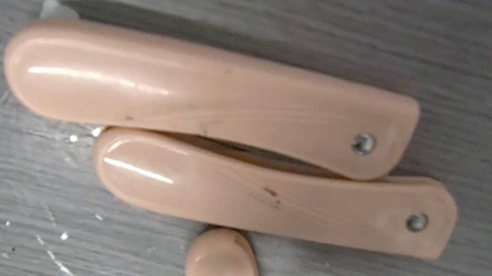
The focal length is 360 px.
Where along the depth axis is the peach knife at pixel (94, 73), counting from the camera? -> 0.081 m
